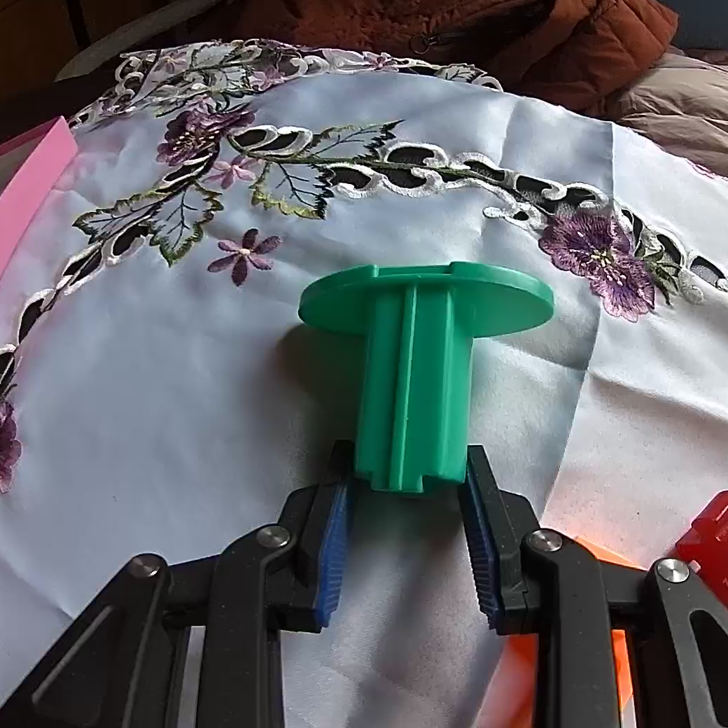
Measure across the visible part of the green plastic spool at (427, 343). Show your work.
Actual size ≈ 5.3 cm
Endpoints: (424, 265), (434, 483)
Size in the image = √((434 − 424)² + (483 − 265)²) = 218 px
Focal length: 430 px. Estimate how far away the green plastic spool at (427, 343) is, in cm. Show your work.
Depth = focal length × actual size / size in the image = 430 × 5.3 / 218 = 10.5 cm
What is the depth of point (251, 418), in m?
0.124
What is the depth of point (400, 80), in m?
0.251
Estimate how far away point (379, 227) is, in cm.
16.9
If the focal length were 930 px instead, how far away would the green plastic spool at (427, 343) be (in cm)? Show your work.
Depth = focal length × actual size / size in the image = 930 × 5.3 / 218 = 22.6 cm
